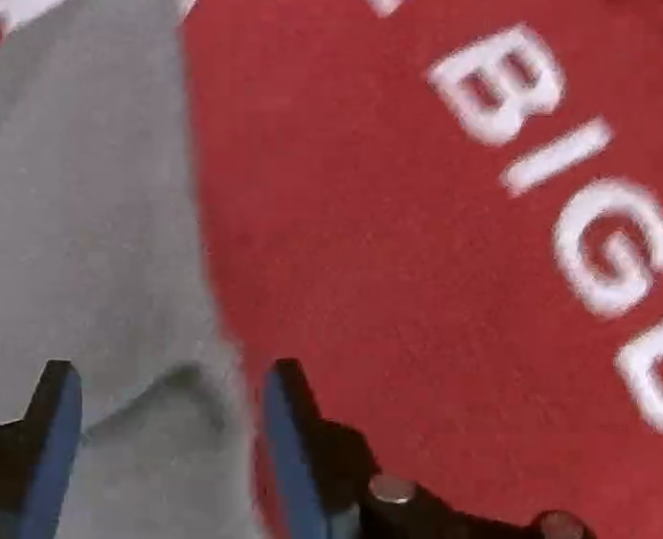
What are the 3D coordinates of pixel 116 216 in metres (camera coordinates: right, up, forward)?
(-0.074, 0.018, 0.195)

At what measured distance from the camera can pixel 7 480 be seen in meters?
0.075

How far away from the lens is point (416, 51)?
17.1cm

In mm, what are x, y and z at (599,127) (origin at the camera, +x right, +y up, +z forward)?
(79, 37, 153)

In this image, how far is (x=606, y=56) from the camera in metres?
0.156

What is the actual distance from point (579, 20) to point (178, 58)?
138 mm

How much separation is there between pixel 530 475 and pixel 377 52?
0.424ft

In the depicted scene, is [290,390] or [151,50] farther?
[151,50]

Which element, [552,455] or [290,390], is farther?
[552,455]

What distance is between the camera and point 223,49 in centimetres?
19.4

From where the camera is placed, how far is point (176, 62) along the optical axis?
0.634 feet

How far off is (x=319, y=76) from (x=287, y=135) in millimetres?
22

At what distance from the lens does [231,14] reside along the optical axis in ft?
0.640

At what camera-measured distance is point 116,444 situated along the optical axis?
7.31 inches

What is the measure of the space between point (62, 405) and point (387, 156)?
112mm

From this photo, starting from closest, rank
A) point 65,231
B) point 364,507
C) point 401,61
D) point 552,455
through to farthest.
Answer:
point 364,507 → point 552,455 → point 401,61 → point 65,231

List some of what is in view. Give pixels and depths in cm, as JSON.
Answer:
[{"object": "sofa", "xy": [520, 294], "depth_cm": 15.2}]

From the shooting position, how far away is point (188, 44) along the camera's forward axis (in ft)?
0.654
